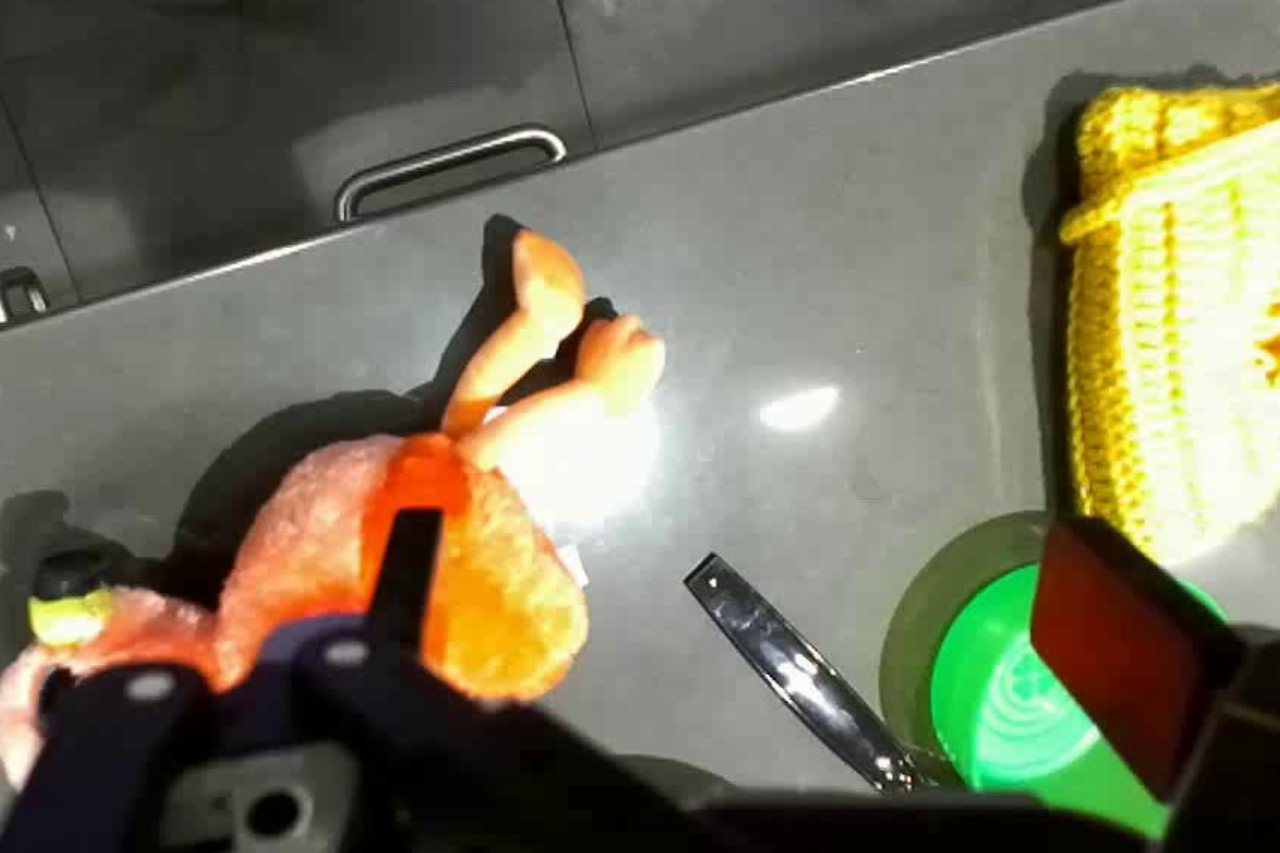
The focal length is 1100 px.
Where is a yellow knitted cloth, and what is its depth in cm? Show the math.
Position in the image: (1255, 364)
Edges: (1258, 87), (1272, 500)
Span in pixels = sqrt((1272 - 1258)**2 + (500 - 87)**2) = 413 px
Real span ~ 15.1 cm
Depth = focal length * real span / span in pixels = 1100 * 15.1 / 413 = 40.2 cm
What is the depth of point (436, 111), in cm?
124.4
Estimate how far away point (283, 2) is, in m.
1.18
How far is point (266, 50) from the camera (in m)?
1.18
